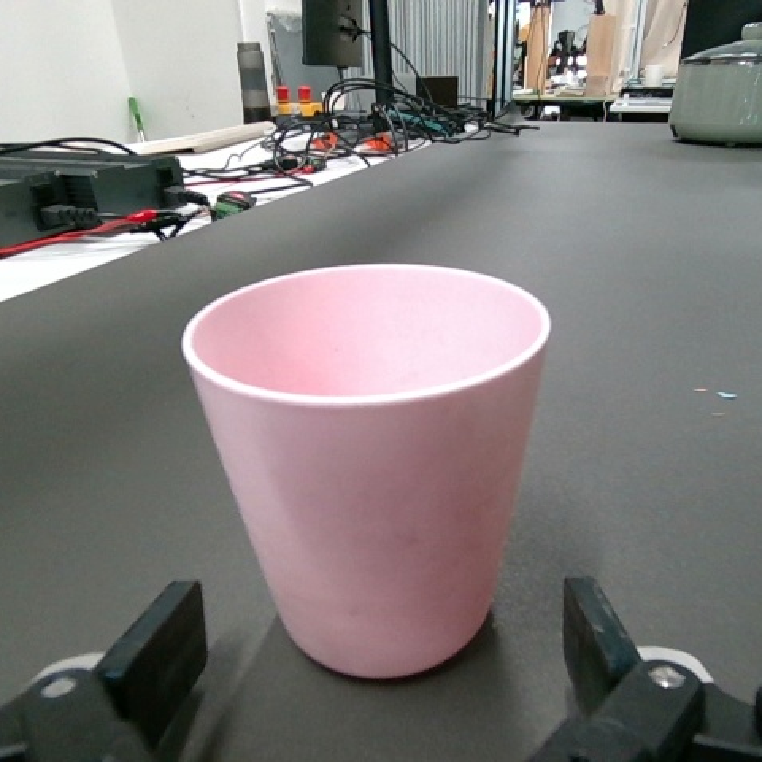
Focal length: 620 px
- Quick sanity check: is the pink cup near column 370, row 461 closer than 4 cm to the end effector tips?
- no
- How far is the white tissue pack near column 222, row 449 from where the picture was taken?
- no white tissue pack visible
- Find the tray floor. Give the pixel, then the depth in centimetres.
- can't see any tray floor
